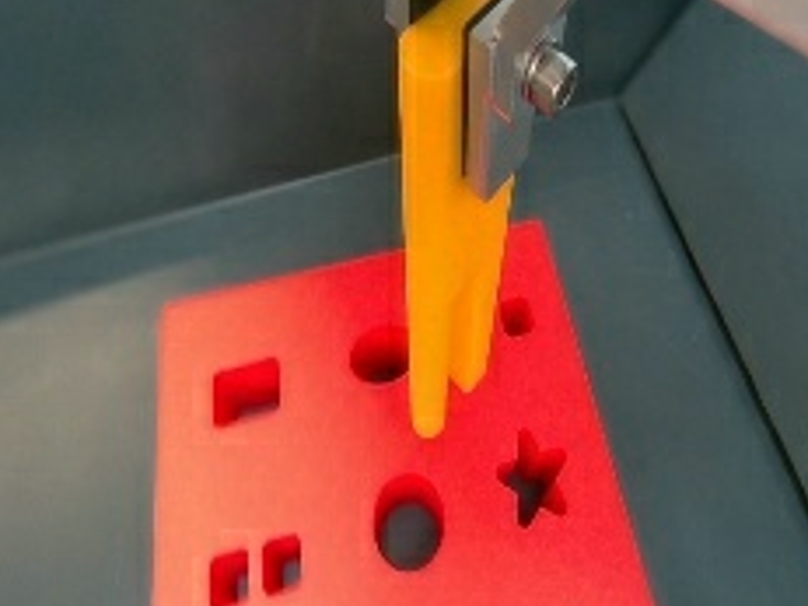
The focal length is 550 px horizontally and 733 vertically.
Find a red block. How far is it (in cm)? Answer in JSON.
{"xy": [292, 457], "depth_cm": 28.1}
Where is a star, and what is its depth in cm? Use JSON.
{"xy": [533, 474], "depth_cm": 30.6}
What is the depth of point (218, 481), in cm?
27.4
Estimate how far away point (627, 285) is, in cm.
38.9
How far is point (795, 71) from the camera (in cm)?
36.0
